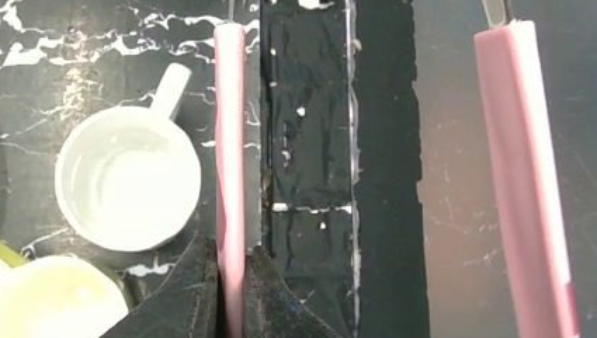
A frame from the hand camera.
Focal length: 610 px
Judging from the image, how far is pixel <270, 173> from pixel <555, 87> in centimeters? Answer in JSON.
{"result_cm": 24.9}
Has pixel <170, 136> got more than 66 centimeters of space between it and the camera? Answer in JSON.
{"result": false}
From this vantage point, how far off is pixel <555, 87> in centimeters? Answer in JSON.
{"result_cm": 52.2}
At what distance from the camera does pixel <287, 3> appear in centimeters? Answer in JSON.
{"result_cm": 49.0}
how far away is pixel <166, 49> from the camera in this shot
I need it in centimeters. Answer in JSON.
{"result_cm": 46.4}
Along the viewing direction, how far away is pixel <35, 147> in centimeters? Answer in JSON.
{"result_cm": 43.4}
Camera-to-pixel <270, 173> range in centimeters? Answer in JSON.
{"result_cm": 46.8}
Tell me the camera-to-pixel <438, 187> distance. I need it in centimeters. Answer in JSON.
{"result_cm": 48.8}
